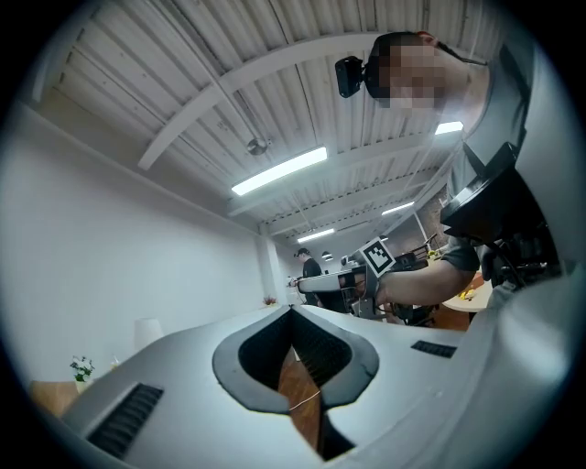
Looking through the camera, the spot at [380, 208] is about 4224mm away.
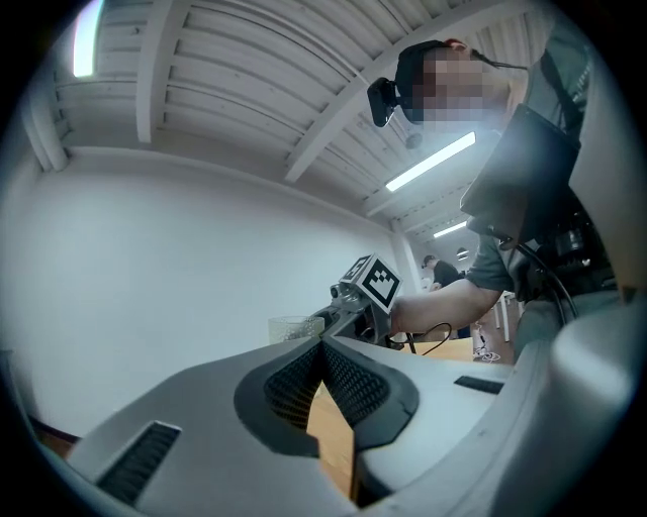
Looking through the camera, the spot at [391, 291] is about 214mm away.
